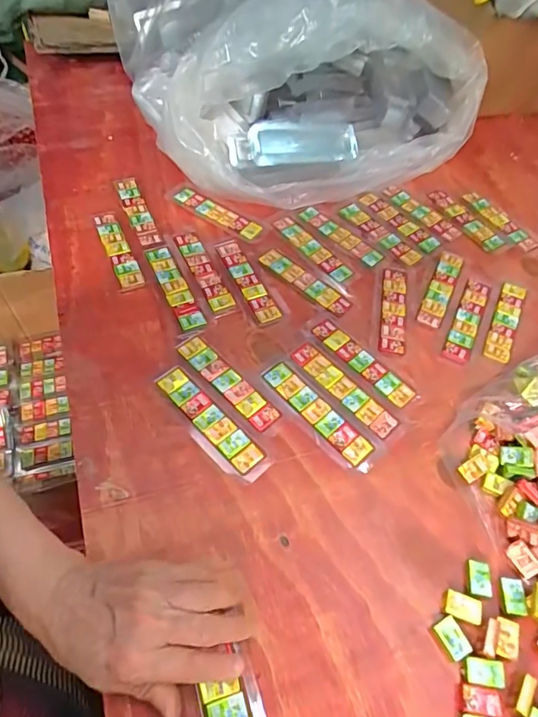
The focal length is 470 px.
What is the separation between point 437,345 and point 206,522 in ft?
0.97

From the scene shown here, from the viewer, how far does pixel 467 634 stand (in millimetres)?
350

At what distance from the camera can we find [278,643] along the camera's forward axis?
338 millimetres

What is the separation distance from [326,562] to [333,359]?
0.623 feet

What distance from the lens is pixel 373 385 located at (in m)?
0.46

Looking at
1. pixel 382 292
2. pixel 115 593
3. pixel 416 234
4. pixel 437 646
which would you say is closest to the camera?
pixel 115 593

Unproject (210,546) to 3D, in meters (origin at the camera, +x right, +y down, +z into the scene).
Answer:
(-0.046, 0.148, 0.372)

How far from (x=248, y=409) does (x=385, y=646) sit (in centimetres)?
21.2

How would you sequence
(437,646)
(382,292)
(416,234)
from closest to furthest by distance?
(437,646)
(382,292)
(416,234)

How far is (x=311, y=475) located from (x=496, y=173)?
1.814 ft

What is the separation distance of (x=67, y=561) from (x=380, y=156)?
602 millimetres

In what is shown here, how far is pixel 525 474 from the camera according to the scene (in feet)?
1.35

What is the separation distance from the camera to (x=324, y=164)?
2.016 feet

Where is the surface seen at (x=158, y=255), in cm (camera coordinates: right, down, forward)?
(-12.5, -11.7, 53.5)

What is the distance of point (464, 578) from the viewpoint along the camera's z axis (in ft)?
1.23

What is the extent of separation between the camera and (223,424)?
42.2 cm

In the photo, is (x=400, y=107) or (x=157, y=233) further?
(x=400, y=107)

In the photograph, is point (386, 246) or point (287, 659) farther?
point (386, 246)

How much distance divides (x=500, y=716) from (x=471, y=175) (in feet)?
2.08

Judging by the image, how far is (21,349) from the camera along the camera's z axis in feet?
2.52

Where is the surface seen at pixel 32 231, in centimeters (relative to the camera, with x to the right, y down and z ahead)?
(-62.3, -33.4, 124.7)

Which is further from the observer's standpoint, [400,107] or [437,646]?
[400,107]

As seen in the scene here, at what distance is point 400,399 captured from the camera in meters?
0.45
